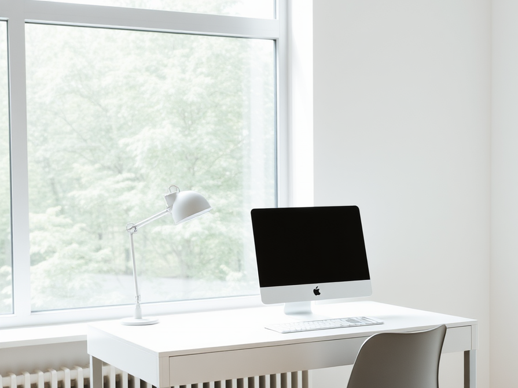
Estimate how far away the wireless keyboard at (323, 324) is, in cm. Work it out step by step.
Edge pixels: (267, 329), (378, 319)
Actual size ≈ 37.1 cm
Size in the image = √((378 − 267)² + (329 − 319)²) = 111 px
Focal length ≈ 790 px
Depth = focal length × actual size / size in the image = 790 × 37.1 / 111 = 264.0 cm
